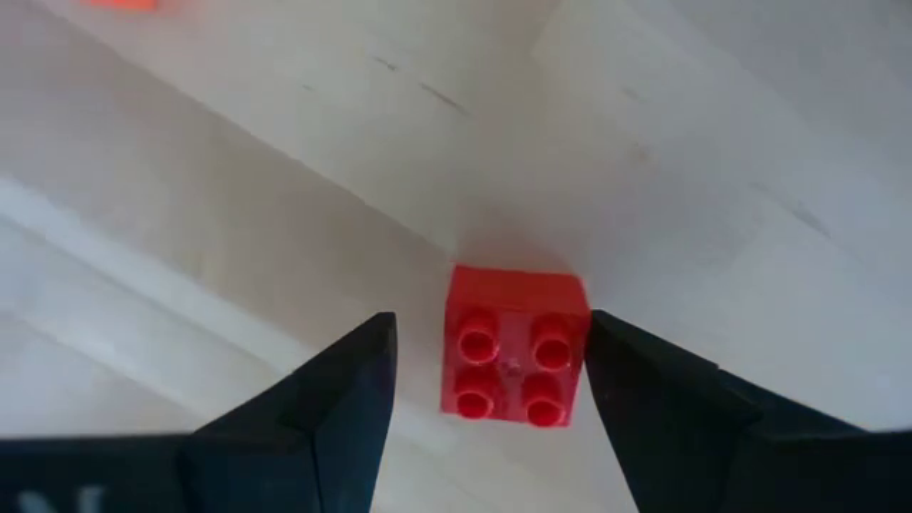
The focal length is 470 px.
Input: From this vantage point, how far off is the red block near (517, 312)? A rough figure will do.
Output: about 10 cm
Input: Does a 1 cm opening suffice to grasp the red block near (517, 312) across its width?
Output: no
